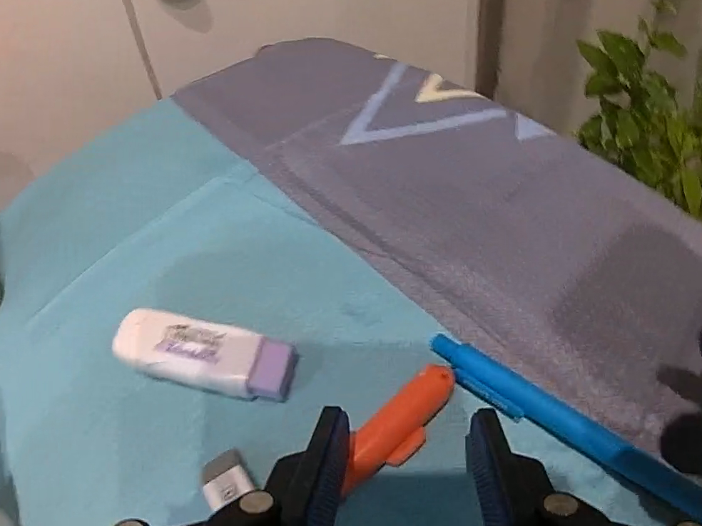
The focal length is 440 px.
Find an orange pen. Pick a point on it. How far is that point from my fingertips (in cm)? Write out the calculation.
Where the fingertips would meet: at (416, 424), depth ≈ 13.1 cm
Orange pen: at (397, 437), depth ≈ 13.1 cm
Forward = object depth - fingertip depth = 13.1 - 13.1 = 0.0 cm
Right of the fingertips ≈ -0.6 cm
Down from the fingertips ≈ 0.4 cm
Distance = √(forward² + right² + down²) = √(0.0² + (-0.6)² + 0.4²) = 0.7 cm
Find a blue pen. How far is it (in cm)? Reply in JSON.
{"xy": [586, 427], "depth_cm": 13.0}
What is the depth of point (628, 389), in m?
0.146
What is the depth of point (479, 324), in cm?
16.5
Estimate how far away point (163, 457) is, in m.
0.134
